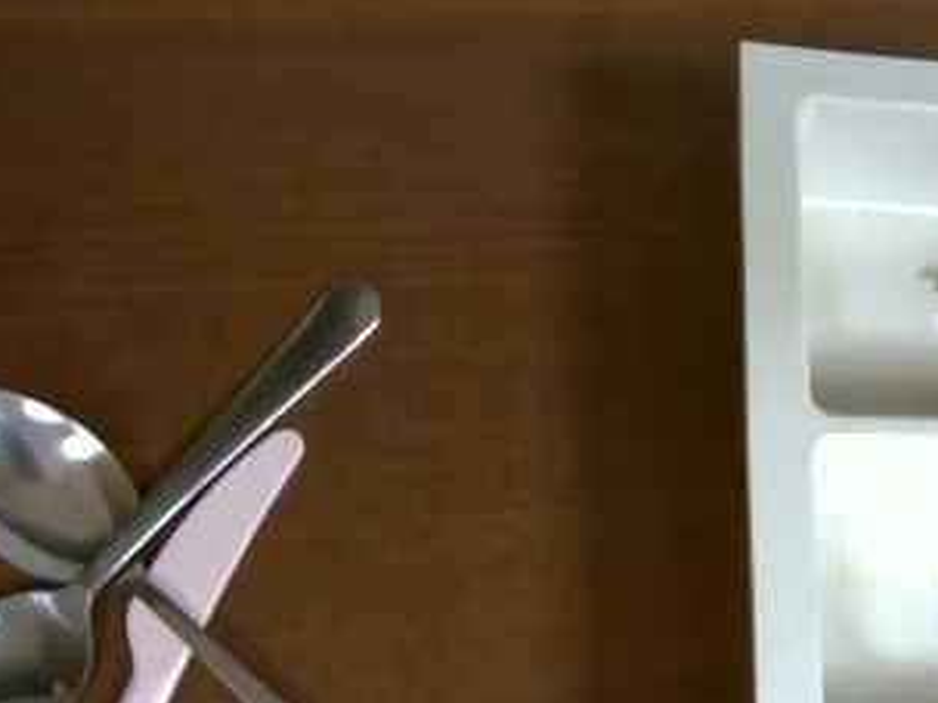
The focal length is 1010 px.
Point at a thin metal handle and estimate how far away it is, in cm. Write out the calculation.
Location: (342, 320)
Opposite edges: (78, 580), (374, 285)
Size in the image = √((374 - 78)² + (580 - 285)²) = 418 px
Physical size ≈ 12.3 cm
Depth = focal length · physical size / size in the image = 1010 · 12.3 / 418 = 29.7 cm
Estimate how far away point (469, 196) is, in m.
0.329
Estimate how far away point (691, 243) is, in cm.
33.4
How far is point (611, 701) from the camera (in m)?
0.299
